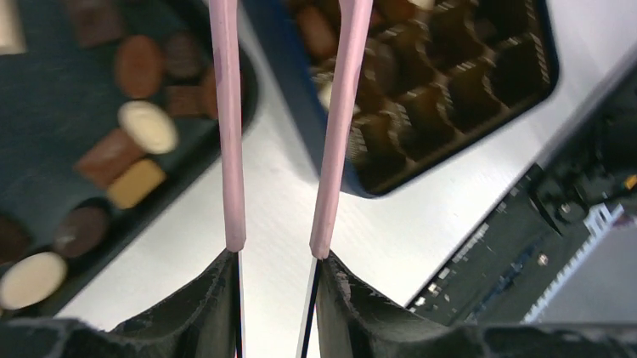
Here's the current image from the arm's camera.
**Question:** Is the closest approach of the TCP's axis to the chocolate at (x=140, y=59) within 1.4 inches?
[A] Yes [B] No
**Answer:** [B] No

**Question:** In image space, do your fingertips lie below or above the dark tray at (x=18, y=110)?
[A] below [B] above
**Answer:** [A] below

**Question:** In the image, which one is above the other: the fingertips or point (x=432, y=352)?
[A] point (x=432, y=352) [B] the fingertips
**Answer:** [B] the fingertips

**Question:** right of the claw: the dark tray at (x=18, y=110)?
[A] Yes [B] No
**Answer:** [B] No

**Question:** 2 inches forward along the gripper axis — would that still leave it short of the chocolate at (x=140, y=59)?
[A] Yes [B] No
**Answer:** [A] Yes

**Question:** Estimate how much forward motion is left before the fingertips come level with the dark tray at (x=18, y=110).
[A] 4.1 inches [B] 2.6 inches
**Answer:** [A] 4.1 inches

